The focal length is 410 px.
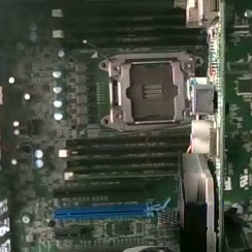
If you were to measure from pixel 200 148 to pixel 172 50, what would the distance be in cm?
25.9

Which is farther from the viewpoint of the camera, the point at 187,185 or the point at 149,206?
the point at 149,206

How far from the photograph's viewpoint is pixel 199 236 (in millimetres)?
127

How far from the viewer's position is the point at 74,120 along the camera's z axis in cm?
41.3

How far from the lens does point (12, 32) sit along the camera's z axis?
414 millimetres

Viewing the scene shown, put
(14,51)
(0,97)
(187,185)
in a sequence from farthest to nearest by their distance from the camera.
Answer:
1. (14,51)
2. (0,97)
3. (187,185)

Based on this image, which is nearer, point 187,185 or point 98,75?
point 187,185

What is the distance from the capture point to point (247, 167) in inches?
15.65

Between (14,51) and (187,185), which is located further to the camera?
(14,51)

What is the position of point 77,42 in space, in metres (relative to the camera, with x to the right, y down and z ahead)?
(-0.048, -0.082, 0.407)

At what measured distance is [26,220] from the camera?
0.42m

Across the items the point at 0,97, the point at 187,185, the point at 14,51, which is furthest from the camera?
the point at 14,51

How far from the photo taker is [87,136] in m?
0.41

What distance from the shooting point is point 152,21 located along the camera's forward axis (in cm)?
39.7

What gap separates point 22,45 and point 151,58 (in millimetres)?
128

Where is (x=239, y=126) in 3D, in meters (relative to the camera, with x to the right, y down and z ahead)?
(0.113, 0.001, 0.396)

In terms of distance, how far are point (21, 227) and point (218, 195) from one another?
0.33 m

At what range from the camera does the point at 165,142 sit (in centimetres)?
40.1

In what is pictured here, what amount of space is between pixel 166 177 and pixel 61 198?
0.11 meters

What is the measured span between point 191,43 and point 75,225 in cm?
21.3

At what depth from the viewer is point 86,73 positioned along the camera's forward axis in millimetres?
409

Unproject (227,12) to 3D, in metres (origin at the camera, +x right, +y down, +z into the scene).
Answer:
(0.101, -0.113, 0.391)

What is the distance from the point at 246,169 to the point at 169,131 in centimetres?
8.6
